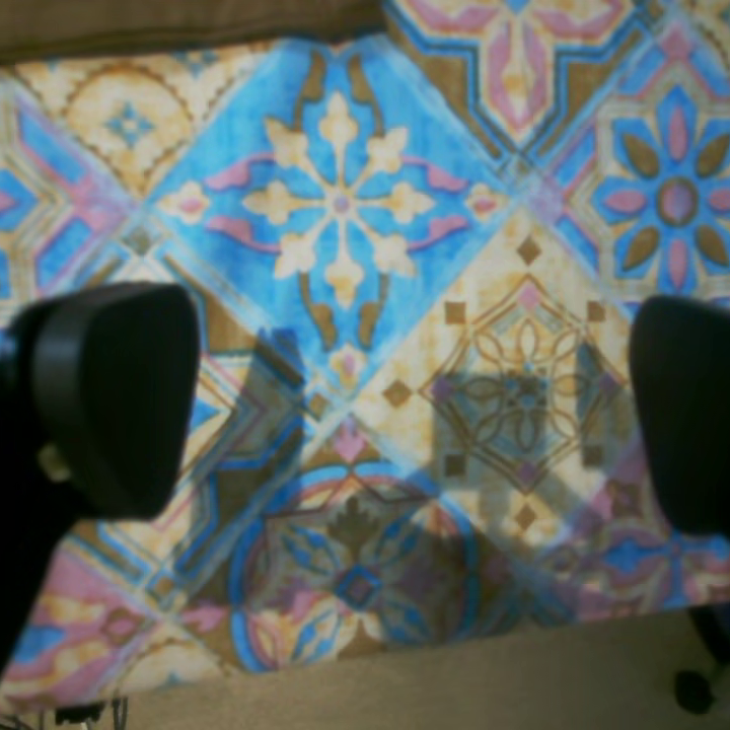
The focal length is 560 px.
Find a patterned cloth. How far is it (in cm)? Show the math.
Location: (420, 196)
Edge pixels: (278, 41), (375, 651)
Size in pixels = √((375 - 278)² + (651 - 41)²) = 618 px
Real size ≈ 20.4 cm
Depth = focal length · real size / size in pixels = 560 · 20.4 / 618 = 18.5 cm
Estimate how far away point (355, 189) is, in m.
0.179
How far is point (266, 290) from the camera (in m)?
0.177
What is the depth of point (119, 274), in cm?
16.7
